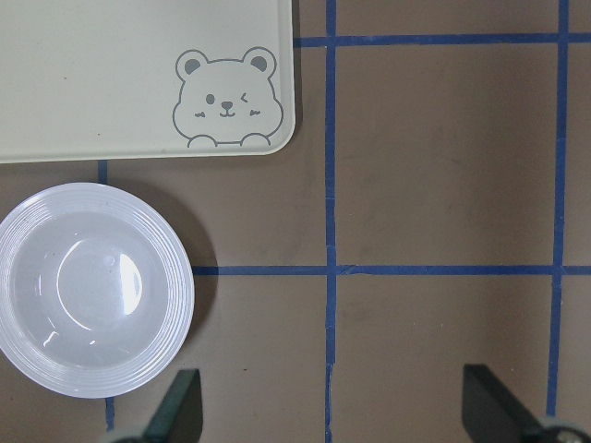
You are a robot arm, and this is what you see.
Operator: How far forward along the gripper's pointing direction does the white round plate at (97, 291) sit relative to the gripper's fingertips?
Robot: 299 mm
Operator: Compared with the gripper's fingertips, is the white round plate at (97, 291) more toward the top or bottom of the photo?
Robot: top
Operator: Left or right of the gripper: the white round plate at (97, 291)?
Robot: left
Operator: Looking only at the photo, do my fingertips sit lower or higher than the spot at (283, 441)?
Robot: higher
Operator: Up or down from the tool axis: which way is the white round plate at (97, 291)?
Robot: down
